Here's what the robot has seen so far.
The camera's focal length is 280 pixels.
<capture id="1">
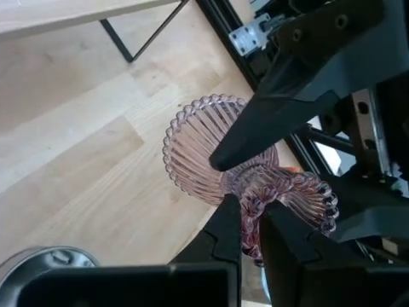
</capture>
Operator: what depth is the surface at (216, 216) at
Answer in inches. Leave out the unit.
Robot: 3.4
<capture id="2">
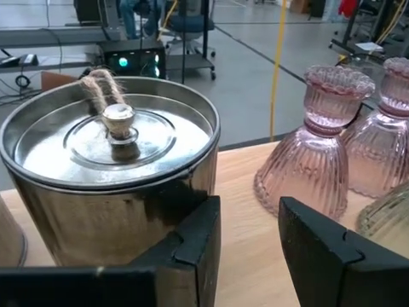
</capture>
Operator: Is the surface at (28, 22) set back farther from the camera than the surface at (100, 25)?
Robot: yes
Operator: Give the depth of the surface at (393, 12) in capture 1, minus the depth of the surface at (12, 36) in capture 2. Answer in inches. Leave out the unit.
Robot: -80.2
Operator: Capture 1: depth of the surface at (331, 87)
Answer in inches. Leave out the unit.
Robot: 4.0
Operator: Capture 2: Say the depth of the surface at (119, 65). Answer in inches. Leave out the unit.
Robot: 88.4
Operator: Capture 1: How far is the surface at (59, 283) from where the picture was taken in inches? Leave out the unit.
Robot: 1.4
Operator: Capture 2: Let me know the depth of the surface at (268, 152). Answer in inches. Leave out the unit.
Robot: 9.6
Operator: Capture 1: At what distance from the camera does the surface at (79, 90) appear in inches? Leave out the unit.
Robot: 13.9
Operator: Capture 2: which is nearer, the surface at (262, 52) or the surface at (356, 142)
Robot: surface at (356, 142)
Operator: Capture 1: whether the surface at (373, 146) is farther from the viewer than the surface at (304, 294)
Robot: yes
